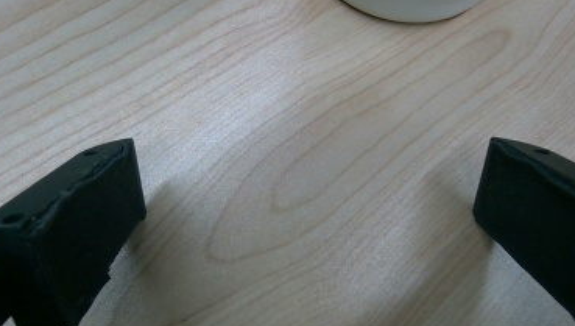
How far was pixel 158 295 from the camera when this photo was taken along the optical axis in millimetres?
88

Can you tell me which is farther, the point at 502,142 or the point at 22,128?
the point at 22,128

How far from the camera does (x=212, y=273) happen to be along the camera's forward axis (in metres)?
0.090

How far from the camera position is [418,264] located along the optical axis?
91 millimetres

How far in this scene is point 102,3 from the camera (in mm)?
123

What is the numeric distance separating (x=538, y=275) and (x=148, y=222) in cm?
9.5

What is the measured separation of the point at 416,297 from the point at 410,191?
1.13 inches

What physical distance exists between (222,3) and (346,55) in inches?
1.97

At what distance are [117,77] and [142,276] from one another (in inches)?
2.56

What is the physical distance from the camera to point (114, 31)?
11.8cm

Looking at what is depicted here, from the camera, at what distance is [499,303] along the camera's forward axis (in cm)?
8.8

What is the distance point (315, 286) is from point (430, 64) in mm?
82

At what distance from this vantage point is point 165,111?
0.107m

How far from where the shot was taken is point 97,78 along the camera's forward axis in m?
0.111

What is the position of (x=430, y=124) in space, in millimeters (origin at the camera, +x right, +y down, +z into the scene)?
(45, -12, 107)

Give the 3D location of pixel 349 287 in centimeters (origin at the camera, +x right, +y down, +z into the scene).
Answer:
(1.6, 3.3, 8.9)

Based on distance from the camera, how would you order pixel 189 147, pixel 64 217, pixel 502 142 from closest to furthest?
pixel 64 217 < pixel 502 142 < pixel 189 147

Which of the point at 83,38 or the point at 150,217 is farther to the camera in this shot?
the point at 83,38

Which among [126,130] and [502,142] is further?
[126,130]

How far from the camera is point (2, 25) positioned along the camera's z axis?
118 mm

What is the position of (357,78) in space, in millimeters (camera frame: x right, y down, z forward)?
(23, -28, 113)

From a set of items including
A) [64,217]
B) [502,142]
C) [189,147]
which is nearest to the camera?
[64,217]
